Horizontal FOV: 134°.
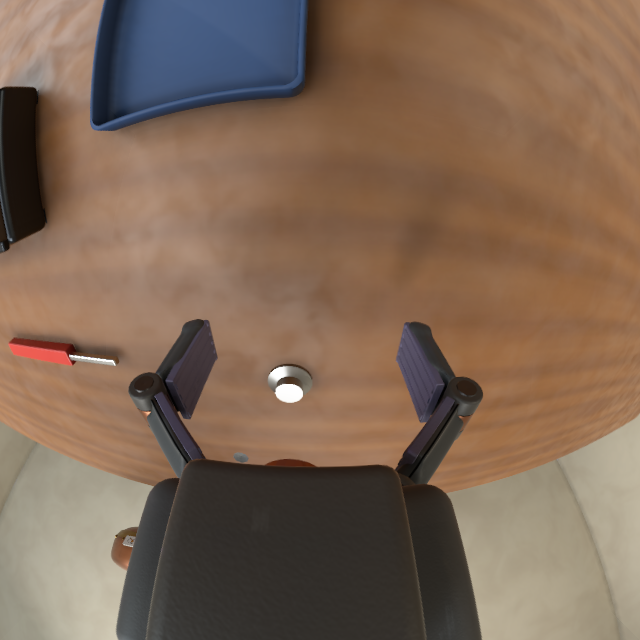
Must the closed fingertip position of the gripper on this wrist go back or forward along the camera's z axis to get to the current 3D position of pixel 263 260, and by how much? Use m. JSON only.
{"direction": "forward", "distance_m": 0.019}

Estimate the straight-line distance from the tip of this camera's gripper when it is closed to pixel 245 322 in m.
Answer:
0.06

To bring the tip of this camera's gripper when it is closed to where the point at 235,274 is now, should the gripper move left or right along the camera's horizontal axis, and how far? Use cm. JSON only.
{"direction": "left", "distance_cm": 4.4}

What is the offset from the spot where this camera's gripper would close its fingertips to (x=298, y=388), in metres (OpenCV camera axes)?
(-0.008, 0.039, 0.055)

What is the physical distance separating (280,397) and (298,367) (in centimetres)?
2.7

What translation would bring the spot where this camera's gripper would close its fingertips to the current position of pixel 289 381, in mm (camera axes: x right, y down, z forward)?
(-15, 33, 55)

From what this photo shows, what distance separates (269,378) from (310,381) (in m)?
0.03

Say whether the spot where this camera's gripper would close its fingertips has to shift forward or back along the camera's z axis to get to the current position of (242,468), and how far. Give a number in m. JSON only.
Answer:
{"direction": "back", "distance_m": 0.103}

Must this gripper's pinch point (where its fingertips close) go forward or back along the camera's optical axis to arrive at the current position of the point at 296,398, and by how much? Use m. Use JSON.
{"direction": "forward", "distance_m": 0.061}

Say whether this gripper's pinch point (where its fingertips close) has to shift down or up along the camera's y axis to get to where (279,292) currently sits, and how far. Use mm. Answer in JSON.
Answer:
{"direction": "up", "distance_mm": 27}

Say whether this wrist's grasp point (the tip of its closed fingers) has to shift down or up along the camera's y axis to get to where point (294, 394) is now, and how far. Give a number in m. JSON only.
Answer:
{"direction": "down", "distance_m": 0.044}

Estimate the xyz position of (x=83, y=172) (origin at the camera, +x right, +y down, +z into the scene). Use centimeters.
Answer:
(-15.6, -9.7, 11.3)

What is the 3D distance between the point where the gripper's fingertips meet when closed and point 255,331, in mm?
58

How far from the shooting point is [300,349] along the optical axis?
0.19 metres

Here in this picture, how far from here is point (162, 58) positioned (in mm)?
82

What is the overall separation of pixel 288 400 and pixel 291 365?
0.091ft

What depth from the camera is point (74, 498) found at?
1.24 metres

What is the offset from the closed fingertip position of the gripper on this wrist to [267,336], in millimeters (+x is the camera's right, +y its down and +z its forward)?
(-29, 1, 48)

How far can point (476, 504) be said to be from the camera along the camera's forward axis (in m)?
1.50

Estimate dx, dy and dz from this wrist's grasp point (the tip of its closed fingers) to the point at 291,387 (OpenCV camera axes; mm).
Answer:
(-13, 38, 54)
